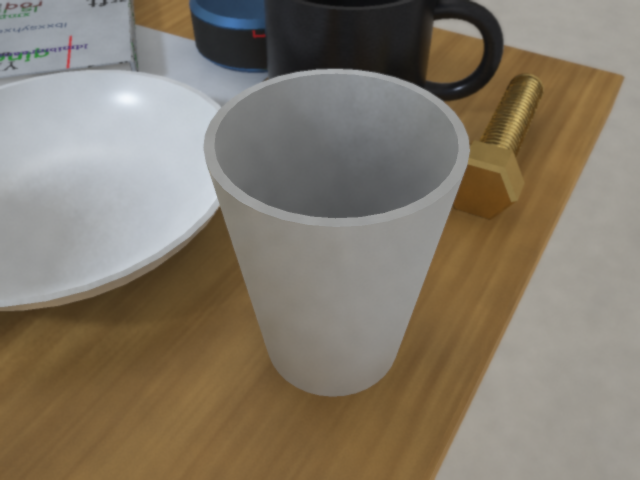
Q: From the camera, how far is the bolt @ (x=496, y=165)? Round it.
A: 10 inches
Q: Which is at less depth: the cup @ (x=335, y=168) or the bowl @ (x=97, y=181)?
A: The cup
Q: Find the depth of point (x=247, y=156). Round it.
A: 7 inches
Q: From where the camera stands, is point (x=179, y=329) or point (x=553, y=89) closer?
A: Point (x=179, y=329)
Q: Is it the case that point (x=360, y=379) is closer to the camera than point (x=385, y=312)?
A: No
Q: In this image, which is closer: point (x=307, y=85) or point (x=591, y=26)?
A: Point (x=307, y=85)
Q: So how far is the bowl @ (x=97, y=181) from the cup @ (x=335, y=168)? Round it.
A: 6 inches
